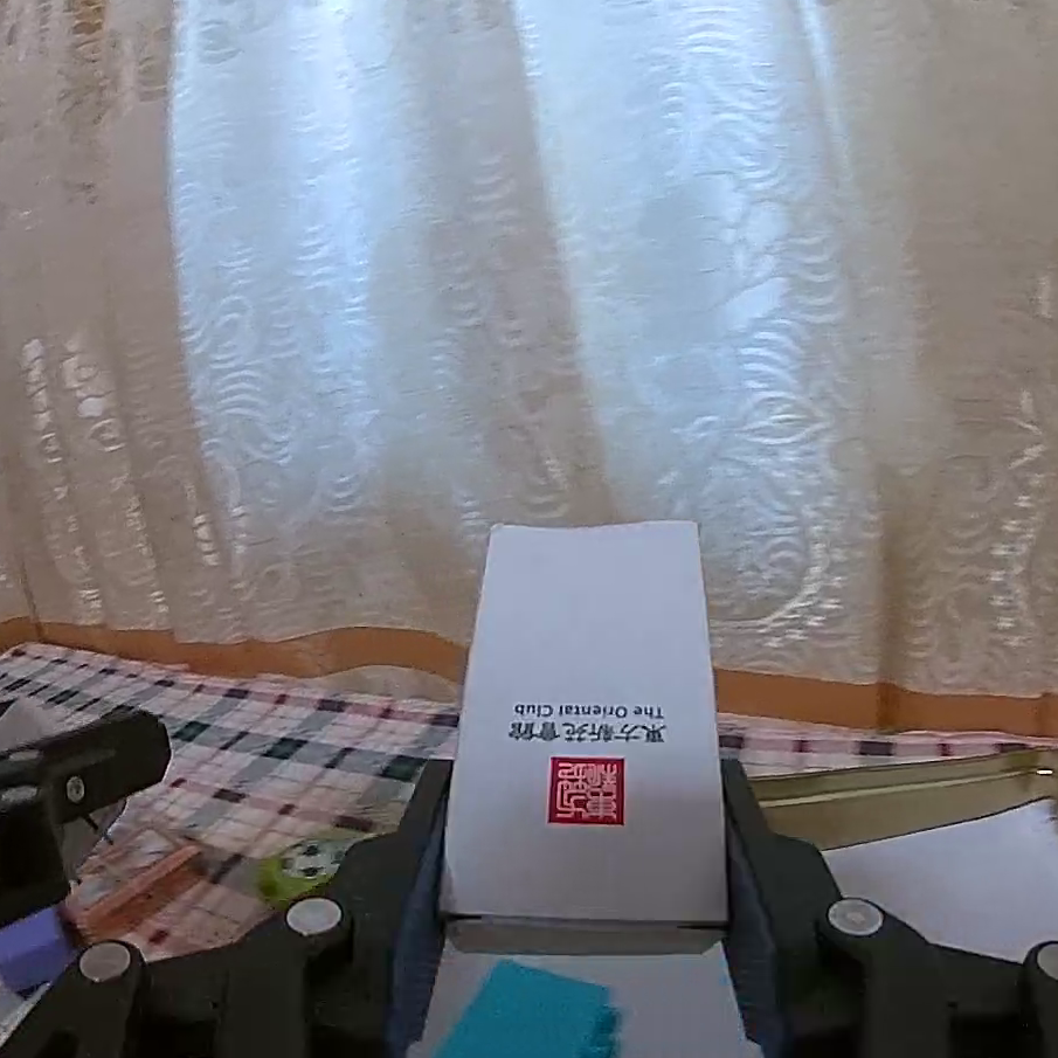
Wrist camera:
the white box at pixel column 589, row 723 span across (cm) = 4.0
